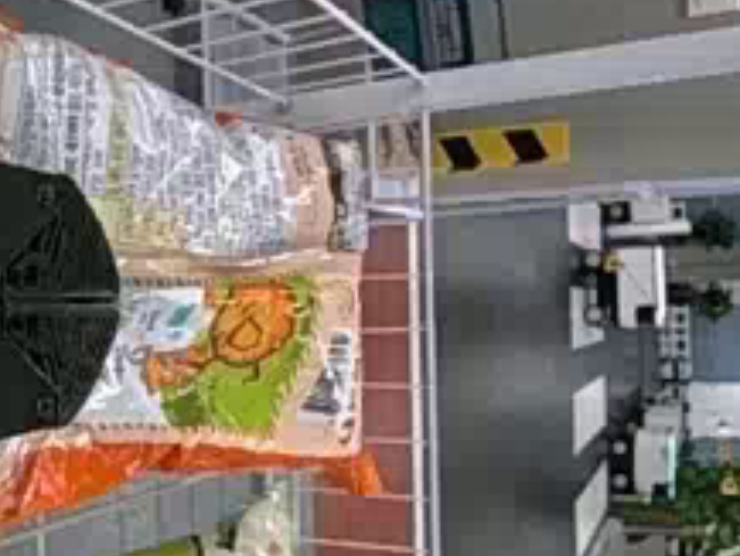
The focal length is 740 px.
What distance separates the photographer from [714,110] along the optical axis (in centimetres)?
183.8

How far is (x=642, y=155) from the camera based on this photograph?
1910 millimetres

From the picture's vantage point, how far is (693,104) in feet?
6.099

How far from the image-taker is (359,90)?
1.236 feet

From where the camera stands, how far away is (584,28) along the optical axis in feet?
6.499

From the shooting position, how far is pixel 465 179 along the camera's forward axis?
83.97 inches

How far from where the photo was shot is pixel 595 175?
6.430ft
